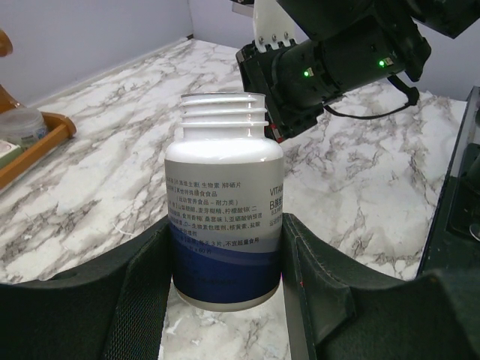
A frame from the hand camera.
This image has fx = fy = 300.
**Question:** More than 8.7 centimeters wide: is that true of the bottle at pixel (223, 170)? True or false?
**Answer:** false

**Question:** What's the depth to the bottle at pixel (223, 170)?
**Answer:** 10.2 centimeters

